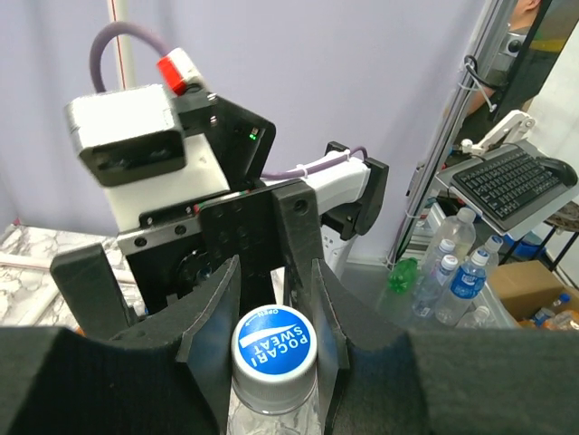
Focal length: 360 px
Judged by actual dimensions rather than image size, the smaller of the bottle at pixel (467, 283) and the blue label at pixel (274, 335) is the blue label.
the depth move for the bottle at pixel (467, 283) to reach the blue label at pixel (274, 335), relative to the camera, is closer
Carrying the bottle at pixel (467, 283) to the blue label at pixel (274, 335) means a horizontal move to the left in the frame.
